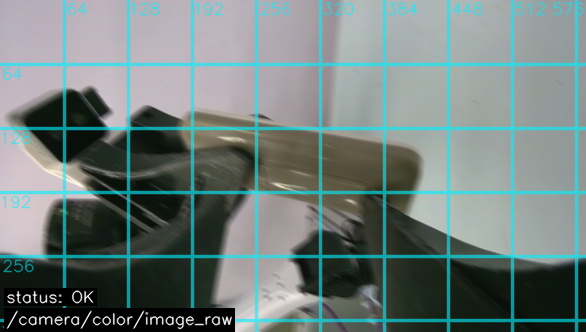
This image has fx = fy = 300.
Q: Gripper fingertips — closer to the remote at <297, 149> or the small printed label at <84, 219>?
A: The remote
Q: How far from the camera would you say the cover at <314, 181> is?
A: 156 millimeters
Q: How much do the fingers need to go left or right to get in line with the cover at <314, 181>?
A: 11 millimeters to the right
